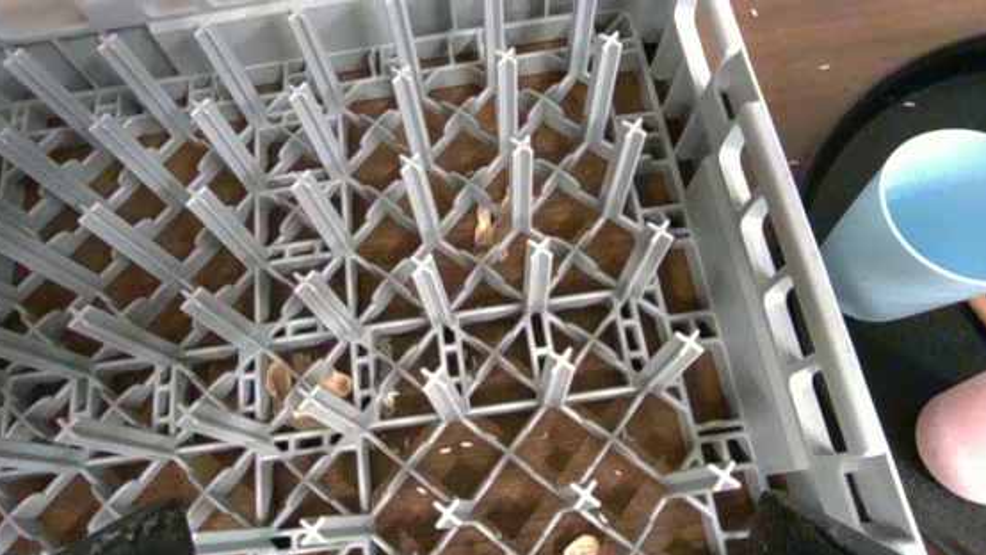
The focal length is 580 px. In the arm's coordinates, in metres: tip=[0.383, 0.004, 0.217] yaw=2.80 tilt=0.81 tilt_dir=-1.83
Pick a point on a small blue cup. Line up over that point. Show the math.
Small blue cup: pixel (933, 242)
Spot straight below the gripper: (509, 531)
Offset right in the picture ≈ 0.225 m
Offset up in the picture ≈ 0.141 m
Picture right, in the arm's axes = (cos(yaw), sin(yaw)) = (cos(2.80), sin(2.80)) = (-0.942, 0.335)
Picture up, in the arm's axes = (-sin(yaw), cos(yaw)) = (-0.335, -0.942)
Move = offset right × picture right + offset up × picture up = 0.225 × (-0.942, 0.335) + 0.141 × (-0.335, -0.942) = (-0.259, -0.057) m
New position = tip + move = (0.383, 0.004) + (-0.259, -0.057) = (0.124, -0.053) m
Distance to move = √((-0.259)² + (-0.057)²) = 0.265 m
Lined up before the move (within 0.02 m)? 0.265 ≥ 0.02, so no
